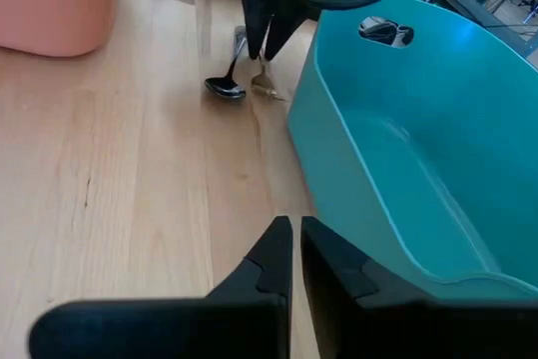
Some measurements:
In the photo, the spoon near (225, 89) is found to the left of the gripper.
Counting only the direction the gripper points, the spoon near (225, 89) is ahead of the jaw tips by 20.5 cm.
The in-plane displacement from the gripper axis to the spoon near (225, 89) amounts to 4.3 cm left and 2.9 cm up.
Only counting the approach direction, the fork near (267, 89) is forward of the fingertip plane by 24.3 cm.
